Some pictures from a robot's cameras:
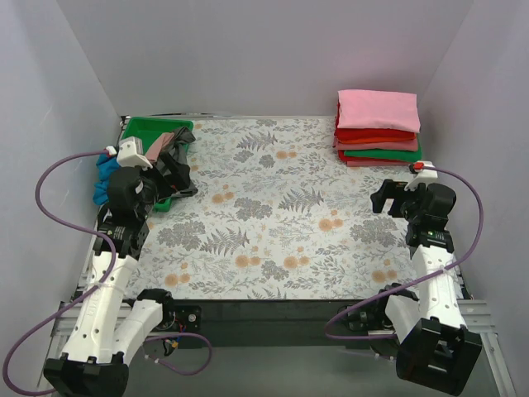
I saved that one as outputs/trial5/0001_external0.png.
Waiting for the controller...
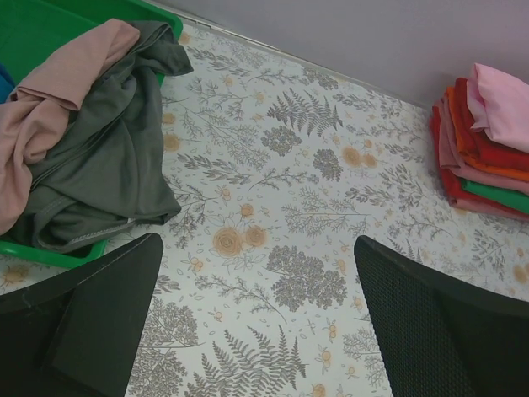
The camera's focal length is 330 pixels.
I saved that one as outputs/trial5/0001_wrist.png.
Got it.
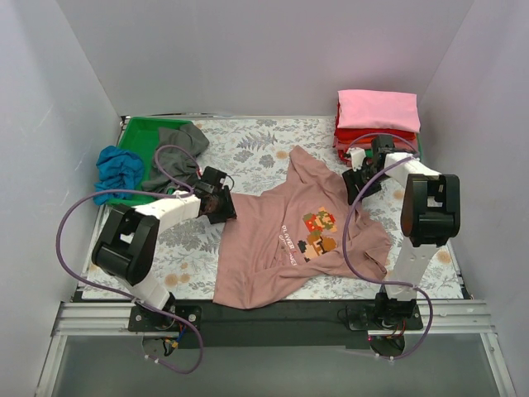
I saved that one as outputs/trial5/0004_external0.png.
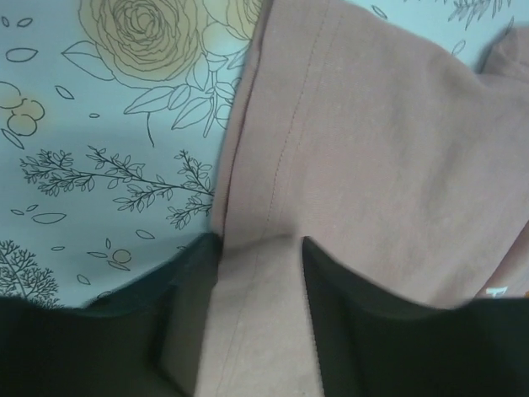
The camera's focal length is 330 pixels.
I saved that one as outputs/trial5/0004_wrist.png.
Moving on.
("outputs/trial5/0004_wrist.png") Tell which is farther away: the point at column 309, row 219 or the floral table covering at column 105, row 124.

the point at column 309, row 219

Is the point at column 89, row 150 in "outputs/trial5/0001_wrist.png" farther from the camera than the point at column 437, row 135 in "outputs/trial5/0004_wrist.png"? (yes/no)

yes

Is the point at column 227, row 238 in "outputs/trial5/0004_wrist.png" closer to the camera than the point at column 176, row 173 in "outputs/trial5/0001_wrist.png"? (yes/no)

yes

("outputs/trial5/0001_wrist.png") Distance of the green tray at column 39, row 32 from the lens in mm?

439 mm

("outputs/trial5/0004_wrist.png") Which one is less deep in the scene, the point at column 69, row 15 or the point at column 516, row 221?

the point at column 69, row 15

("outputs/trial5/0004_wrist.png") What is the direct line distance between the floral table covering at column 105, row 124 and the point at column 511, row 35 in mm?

182 mm

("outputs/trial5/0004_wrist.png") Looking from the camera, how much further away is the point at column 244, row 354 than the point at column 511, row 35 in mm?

37 mm

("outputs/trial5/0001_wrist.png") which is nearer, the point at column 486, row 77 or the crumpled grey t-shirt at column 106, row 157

the crumpled grey t-shirt at column 106, row 157

